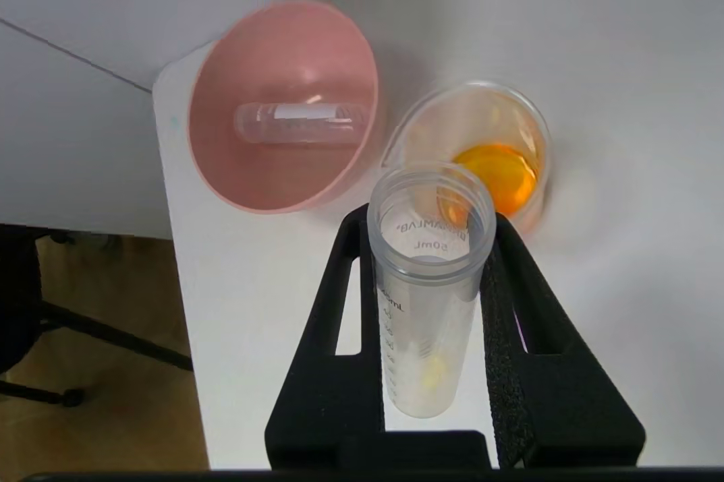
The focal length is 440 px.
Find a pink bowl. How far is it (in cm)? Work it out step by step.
Location: (293, 54)
Opposite edges: (189, 112), (378, 101)
Apparent size = √((378 - 189)² + (112 - 101)²) = 189 px
Actual size ≈ 13.9 cm
Distance from the camera = focal length · actual size / apparent size = 440 · 13.9 / 189 = 32.4 cm
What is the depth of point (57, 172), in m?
0.567
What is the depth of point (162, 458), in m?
1.382
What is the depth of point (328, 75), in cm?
34.5
